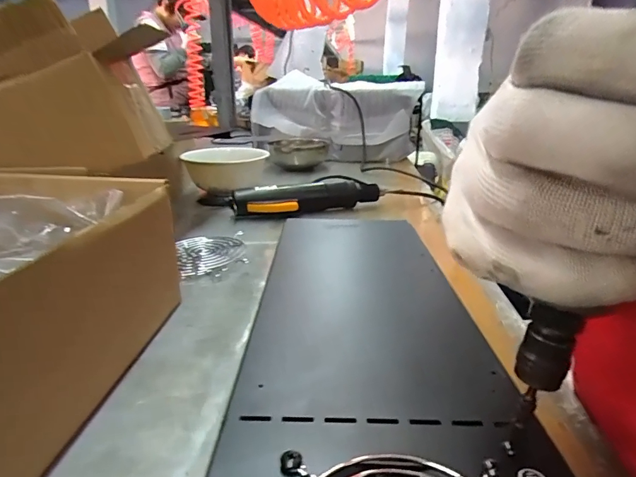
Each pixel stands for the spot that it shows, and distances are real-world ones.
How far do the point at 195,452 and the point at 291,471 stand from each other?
65 millimetres

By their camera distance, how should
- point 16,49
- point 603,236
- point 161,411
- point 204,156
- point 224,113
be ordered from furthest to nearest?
point 224,113 > point 204,156 > point 16,49 > point 161,411 > point 603,236

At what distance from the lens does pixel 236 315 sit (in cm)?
34.0

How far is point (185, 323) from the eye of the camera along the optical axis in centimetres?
32.5

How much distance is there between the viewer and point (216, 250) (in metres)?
0.449

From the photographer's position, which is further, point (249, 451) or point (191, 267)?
point (191, 267)

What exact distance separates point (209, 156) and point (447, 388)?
0.618m

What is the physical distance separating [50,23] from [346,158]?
0.702 meters

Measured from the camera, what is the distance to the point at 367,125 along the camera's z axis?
0.925m

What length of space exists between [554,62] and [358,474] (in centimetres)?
15.8

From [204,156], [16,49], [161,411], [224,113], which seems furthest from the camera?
[224,113]

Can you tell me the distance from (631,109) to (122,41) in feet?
1.318

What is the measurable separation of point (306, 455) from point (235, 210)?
419mm

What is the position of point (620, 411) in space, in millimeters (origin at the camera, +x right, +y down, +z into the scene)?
(139, 80, 193)

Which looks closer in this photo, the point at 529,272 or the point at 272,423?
the point at 529,272

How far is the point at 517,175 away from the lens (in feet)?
0.427

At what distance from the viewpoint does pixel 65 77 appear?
34.1 centimetres

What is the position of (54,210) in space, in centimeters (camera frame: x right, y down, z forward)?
(-19.8, -2.1, 31.5)

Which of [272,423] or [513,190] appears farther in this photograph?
[272,423]

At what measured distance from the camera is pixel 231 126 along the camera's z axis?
62.39 inches

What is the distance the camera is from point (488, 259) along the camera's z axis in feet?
0.470

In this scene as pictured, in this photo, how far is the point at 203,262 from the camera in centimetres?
42.3

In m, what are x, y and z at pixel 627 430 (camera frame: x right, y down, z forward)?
(0.141, 0.087, 0.191)
